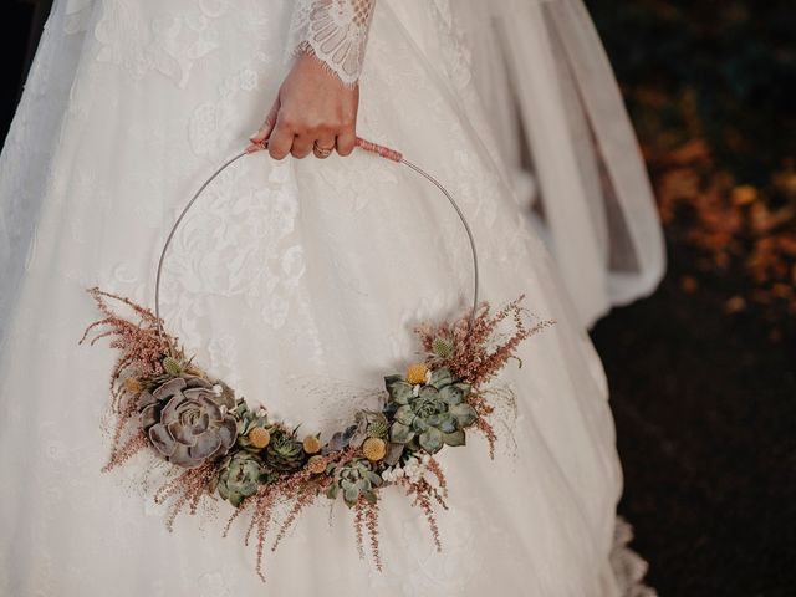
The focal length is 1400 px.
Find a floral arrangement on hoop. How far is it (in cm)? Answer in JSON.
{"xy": [294, 459], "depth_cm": 132.5}
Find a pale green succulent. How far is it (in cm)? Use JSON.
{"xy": [429, 411], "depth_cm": 130.6}
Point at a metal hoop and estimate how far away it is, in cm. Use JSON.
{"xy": [361, 144], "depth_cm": 131.4}
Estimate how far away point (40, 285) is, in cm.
136.6
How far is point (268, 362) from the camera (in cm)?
135.0
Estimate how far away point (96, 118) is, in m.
1.336
